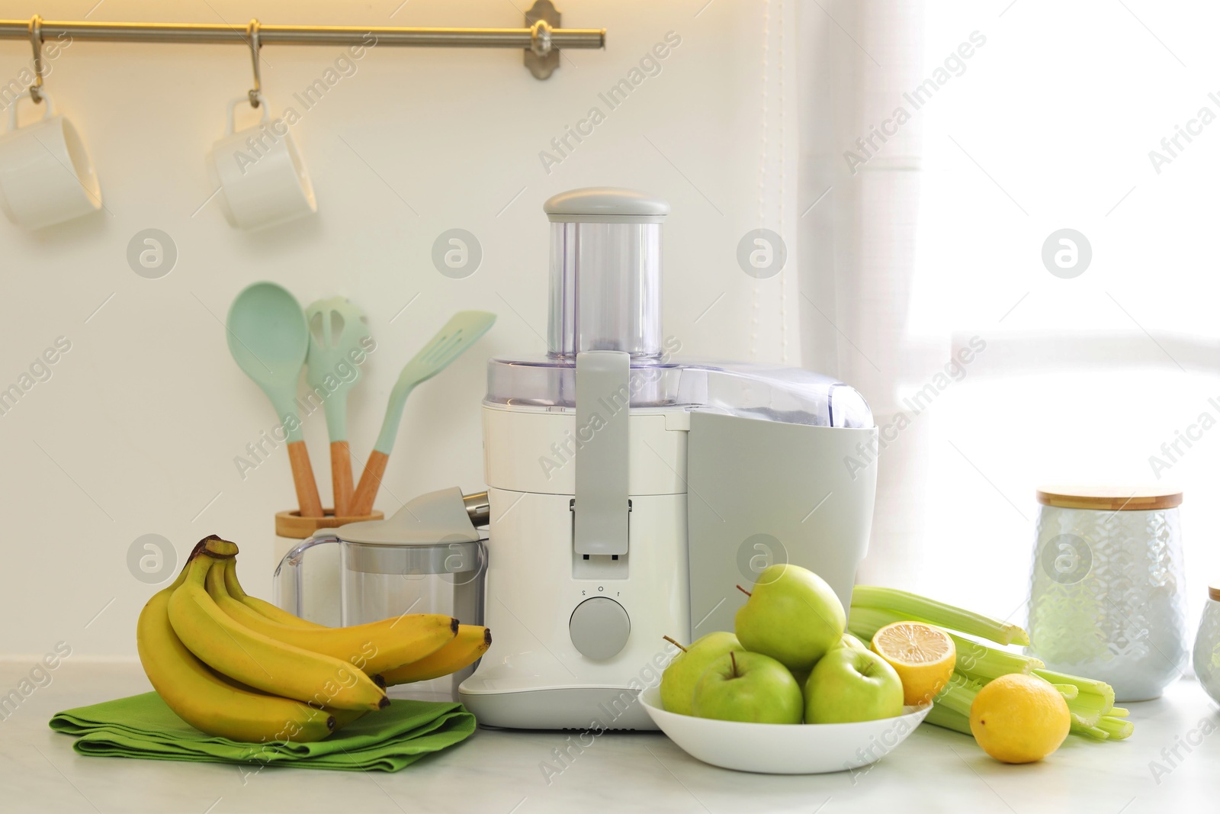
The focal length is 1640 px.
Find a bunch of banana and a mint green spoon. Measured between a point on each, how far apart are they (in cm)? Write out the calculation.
Bunch of banana: at (280, 655), depth: about 110.1 cm
Mint green spoon: at (276, 368), depth: about 142.0 cm
Gap in the image plane: about 21.1 cm
Depth gap = 142.0 - 110.1 = 31.9 cm
Straight-line distance = sqrt(gap in the image plane^2 + depth gap^2) = sqrt(21.1^2 + 31.9^2) = 38.2 cm
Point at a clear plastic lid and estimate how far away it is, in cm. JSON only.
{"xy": [691, 390], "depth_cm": 118.0}
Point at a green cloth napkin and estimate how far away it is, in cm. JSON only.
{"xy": [335, 751], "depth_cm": 110.4}
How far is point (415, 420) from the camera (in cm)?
146.7
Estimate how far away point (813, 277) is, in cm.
139.9
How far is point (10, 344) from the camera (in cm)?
146.2
